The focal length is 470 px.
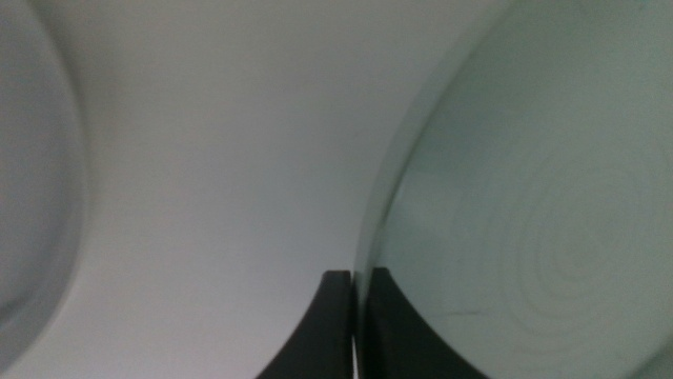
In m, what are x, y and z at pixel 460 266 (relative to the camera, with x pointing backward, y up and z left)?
(-0.147, -0.023, -0.037)

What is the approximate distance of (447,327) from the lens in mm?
153

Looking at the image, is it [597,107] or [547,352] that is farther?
[547,352]

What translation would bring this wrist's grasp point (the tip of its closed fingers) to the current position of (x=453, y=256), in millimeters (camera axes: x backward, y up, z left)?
(-27, 9, -30)

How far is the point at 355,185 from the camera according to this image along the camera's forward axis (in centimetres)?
17.1

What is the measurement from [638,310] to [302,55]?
0.156 metres

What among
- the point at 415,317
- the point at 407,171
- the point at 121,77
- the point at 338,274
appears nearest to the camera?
the point at 415,317

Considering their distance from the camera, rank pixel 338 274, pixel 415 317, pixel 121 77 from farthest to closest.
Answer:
pixel 121 77, pixel 338 274, pixel 415 317

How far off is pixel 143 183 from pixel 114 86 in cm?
3.4

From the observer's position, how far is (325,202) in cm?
17.3

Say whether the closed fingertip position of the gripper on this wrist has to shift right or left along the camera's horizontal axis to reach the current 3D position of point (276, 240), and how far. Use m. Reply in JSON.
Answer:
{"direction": "left", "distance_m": 0.028}

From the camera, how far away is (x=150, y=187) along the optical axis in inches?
6.65

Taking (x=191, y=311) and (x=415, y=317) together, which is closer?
(x=415, y=317)

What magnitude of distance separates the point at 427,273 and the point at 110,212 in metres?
0.112

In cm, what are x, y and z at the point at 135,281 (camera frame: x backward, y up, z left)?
(-17.6, -3.3, 7.6)

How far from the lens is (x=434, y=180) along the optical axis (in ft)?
0.453

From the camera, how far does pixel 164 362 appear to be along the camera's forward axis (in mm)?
183

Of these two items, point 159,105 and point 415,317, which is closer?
point 415,317

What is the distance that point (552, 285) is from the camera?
0.162 metres

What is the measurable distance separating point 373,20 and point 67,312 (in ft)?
0.500

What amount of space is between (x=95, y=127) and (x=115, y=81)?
17 millimetres

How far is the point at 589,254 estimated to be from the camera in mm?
162

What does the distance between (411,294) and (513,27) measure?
3.20 inches

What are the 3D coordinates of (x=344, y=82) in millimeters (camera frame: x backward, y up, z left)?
(-165, 38, -1)

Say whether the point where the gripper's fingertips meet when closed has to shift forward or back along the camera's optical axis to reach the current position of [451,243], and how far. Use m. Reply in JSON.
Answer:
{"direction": "forward", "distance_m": 0.025}

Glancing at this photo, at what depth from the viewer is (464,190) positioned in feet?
0.458

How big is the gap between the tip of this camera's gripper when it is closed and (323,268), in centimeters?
6.0
